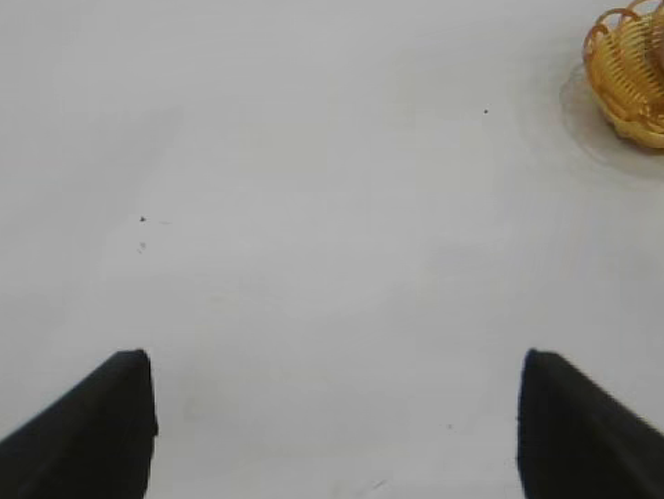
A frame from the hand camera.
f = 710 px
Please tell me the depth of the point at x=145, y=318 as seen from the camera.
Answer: 0.386 m
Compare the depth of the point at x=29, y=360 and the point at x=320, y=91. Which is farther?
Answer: The point at x=320, y=91
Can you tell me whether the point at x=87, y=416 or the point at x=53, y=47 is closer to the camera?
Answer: The point at x=87, y=416
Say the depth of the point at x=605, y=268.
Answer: 0.400 m
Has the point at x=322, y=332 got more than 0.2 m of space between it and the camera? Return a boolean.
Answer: True
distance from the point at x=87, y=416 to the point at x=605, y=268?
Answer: 0.356 m
